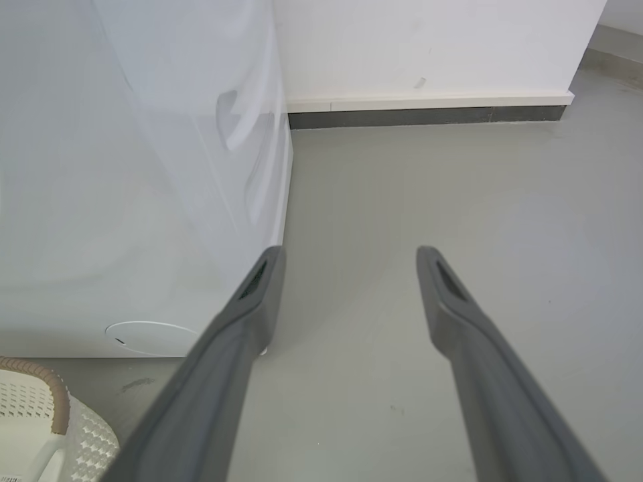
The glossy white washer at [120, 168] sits 8.3 in from the camera.
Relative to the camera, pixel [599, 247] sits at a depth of 20.7 in.
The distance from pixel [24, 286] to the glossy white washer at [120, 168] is 8.1 in.
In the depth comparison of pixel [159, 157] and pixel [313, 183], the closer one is pixel [159, 157].
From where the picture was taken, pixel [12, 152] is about 7.9 in away.
